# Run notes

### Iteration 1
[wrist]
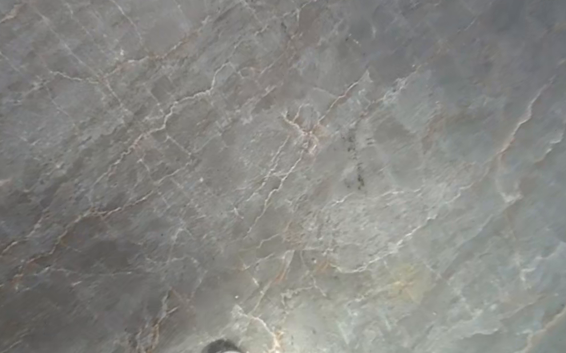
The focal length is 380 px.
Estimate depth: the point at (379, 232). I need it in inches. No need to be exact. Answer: 8 inches
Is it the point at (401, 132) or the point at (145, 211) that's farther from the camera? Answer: The point at (401, 132)
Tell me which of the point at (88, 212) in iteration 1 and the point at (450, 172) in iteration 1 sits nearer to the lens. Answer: The point at (88, 212) in iteration 1

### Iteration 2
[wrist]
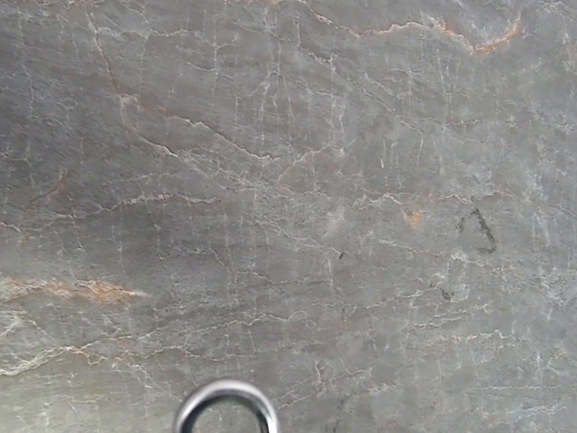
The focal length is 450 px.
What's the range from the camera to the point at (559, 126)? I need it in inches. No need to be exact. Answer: 20 inches
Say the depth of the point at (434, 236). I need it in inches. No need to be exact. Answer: 15 inches
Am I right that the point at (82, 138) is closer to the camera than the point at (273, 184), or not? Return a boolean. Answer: True
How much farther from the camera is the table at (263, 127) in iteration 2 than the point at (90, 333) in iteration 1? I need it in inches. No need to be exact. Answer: 7 inches
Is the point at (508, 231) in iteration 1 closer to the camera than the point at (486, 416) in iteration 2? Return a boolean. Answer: True

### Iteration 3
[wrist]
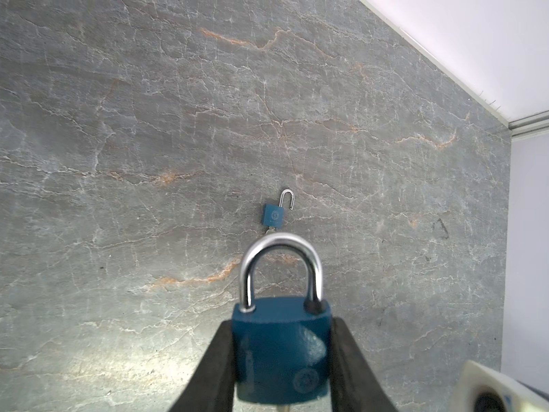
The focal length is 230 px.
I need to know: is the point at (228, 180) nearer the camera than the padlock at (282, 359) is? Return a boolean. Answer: False

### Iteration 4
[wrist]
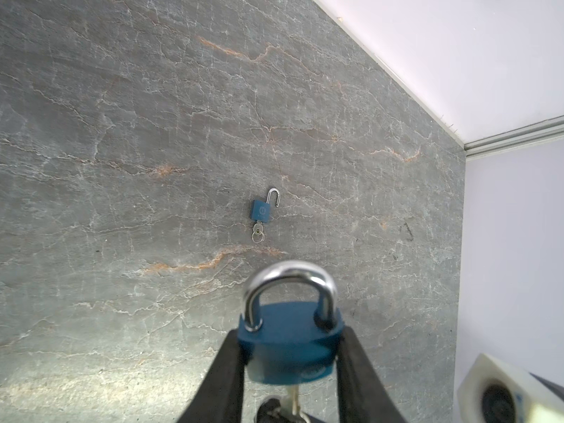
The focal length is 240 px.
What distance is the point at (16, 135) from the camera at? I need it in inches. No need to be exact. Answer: 8 inches
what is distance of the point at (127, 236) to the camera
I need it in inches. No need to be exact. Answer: 10 inches
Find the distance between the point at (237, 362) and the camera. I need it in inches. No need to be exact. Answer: 3 inches
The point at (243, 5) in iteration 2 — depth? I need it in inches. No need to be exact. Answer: 12 inches

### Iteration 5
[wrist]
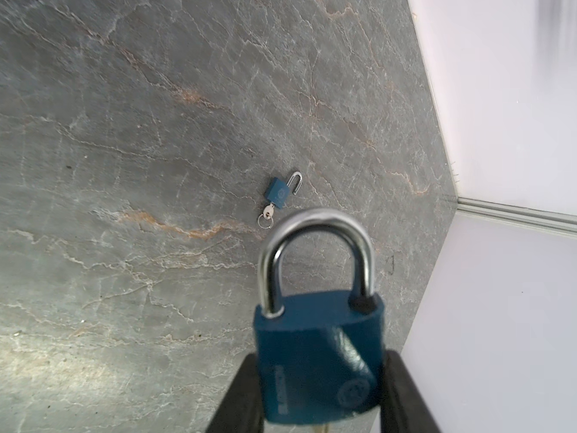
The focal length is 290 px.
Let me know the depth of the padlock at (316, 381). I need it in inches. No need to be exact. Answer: 3 inches
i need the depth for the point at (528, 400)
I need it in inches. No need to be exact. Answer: 22 inches
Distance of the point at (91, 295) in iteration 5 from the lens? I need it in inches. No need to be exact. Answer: 9 inches
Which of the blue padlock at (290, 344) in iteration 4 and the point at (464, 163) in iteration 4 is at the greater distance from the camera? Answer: The point at (464, 163) in iteration 4
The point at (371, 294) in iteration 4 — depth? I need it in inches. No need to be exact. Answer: 17 inches
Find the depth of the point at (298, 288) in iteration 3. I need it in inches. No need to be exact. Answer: 12 inches
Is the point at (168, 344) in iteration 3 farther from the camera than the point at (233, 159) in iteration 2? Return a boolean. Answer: False
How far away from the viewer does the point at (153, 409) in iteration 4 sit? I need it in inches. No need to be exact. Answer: 10 inches
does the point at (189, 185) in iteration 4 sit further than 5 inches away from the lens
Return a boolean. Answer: True
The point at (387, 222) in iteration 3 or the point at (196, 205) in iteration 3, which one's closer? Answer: The point at (196, 205) in iteration 3
